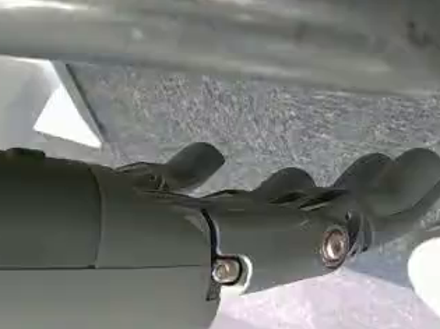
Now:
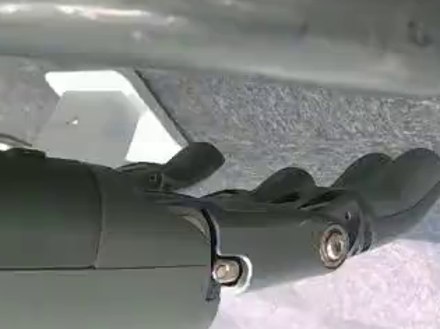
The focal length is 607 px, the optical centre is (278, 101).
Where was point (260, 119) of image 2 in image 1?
[170, 117]
